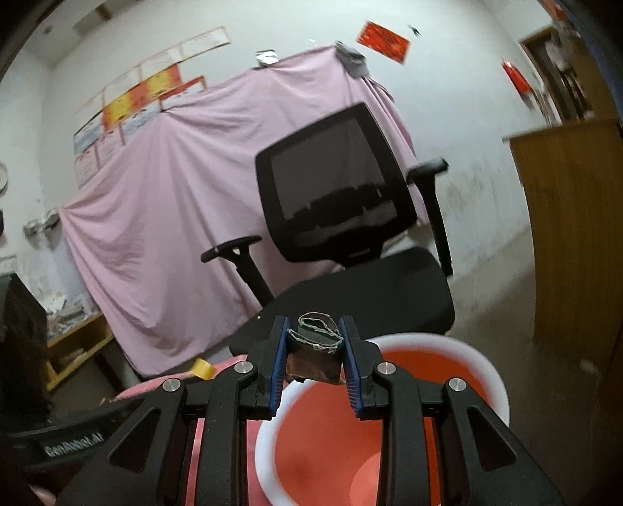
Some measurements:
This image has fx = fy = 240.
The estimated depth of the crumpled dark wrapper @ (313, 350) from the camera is 9.6 centimetres.
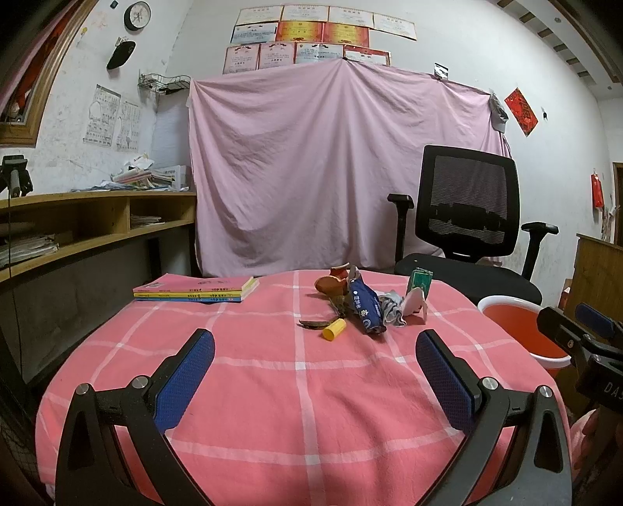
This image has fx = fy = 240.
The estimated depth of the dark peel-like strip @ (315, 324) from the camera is 27.7 centimetres.
